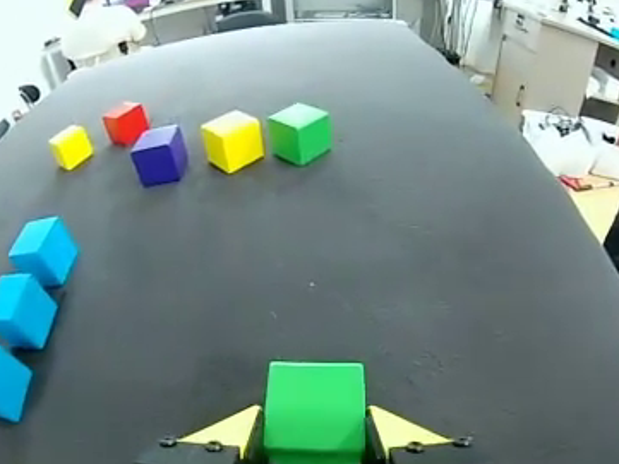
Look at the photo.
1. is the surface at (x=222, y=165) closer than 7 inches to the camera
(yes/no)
No
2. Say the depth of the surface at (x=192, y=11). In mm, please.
2238 millimetres
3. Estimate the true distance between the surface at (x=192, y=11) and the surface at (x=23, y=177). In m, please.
2.580 metres
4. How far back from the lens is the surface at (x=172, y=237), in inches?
8.1 inches
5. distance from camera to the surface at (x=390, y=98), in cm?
32.5 centimetres
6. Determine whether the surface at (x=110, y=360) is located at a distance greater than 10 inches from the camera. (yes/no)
No
